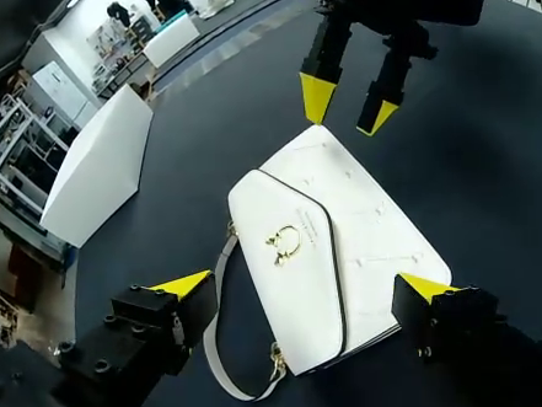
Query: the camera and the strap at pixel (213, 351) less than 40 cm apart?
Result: Yes.
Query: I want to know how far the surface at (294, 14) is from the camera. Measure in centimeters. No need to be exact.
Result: 70 cm.
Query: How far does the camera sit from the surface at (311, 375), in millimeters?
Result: 195 mm.
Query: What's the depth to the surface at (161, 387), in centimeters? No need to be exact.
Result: 26 cm.
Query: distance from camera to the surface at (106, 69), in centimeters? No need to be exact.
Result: 417 cm.
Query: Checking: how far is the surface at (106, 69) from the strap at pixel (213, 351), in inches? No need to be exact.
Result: 237 in.
